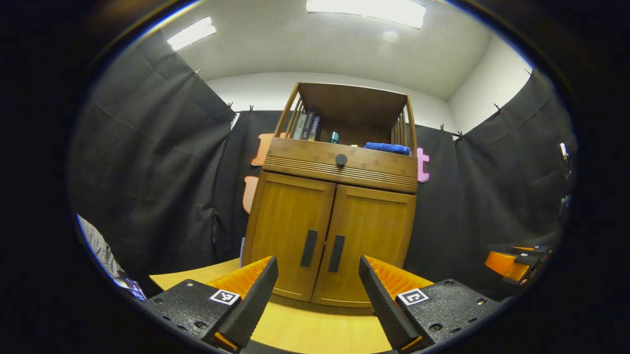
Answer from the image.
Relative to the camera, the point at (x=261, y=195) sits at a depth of 565 millimetres.
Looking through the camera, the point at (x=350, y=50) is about 1424 millimetres away.
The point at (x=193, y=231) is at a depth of 849 millimetres.
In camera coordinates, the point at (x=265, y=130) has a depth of 1320 millimetres.
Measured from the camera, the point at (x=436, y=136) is 1013 millimetres away.
